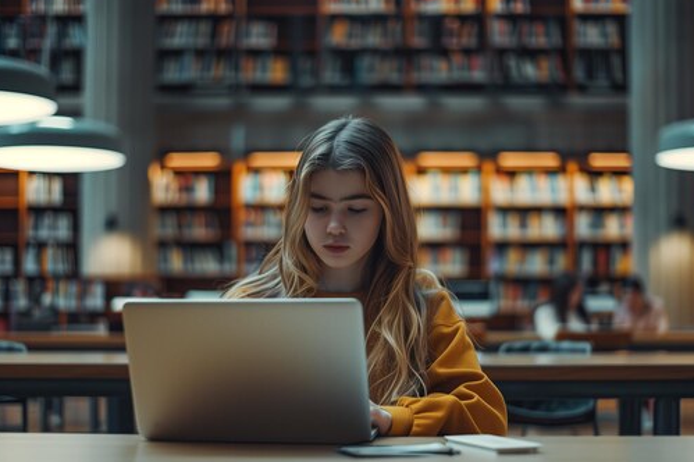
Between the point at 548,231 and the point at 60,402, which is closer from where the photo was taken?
the point at 60,402

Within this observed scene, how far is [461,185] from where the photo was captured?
30.7 ft

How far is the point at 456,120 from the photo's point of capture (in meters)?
9.87

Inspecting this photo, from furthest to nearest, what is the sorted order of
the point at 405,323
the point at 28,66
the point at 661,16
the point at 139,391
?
the point at 661,16
the point at 28,66
the point at 405,323
the point at 139,391

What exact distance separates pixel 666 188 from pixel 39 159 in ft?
16.1

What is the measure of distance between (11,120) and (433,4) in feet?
19.2

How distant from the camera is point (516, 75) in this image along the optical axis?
9.59 metres

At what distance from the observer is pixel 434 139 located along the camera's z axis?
9.89m

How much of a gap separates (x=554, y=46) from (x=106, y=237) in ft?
14.3

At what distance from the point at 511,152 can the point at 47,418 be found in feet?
16.9

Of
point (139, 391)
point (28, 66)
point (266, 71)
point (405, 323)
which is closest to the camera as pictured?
point (139, 391)

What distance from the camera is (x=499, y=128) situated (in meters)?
9.86

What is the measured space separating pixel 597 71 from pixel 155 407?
28.6ft

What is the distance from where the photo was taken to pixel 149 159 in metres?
8.96

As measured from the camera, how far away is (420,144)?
9.83 metres

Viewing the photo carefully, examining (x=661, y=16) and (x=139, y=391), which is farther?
(x=661, y=16)

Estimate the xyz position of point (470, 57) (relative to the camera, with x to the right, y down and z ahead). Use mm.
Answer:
(1139, -1593, 9588)

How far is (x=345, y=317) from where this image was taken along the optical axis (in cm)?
135

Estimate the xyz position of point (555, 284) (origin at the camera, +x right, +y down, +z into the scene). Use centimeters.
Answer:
(125, 32, 618)

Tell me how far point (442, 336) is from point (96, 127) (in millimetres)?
3631

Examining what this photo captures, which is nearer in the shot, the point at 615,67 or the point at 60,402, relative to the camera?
the point at 60,402

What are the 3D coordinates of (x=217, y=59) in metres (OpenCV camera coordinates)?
(-1.20, -1.59, 9.74)

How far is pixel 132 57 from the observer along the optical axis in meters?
8.75
